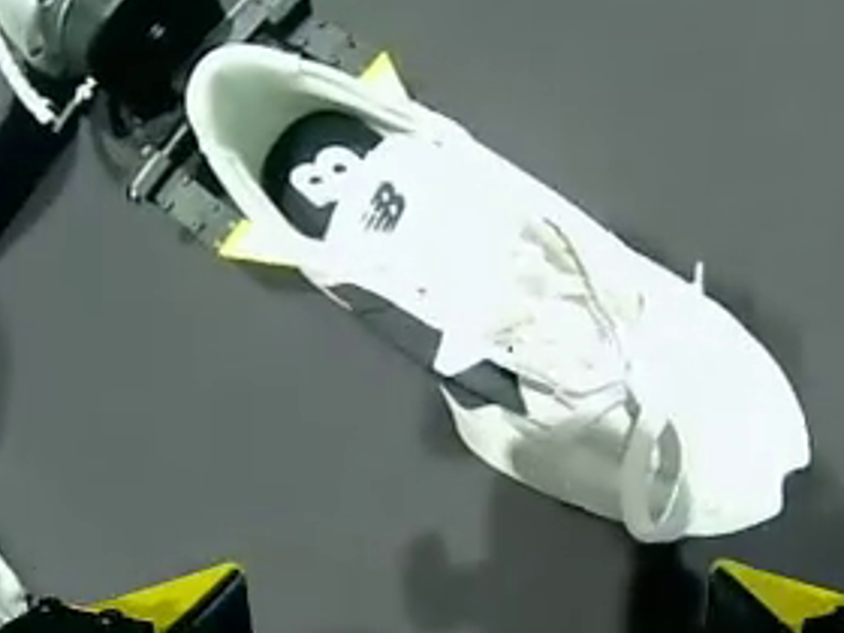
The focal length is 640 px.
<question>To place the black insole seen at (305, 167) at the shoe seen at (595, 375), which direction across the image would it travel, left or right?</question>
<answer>right</answer>
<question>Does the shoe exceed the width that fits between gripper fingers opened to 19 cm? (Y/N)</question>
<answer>N</answer>
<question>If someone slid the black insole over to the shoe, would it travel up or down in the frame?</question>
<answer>down</answer>
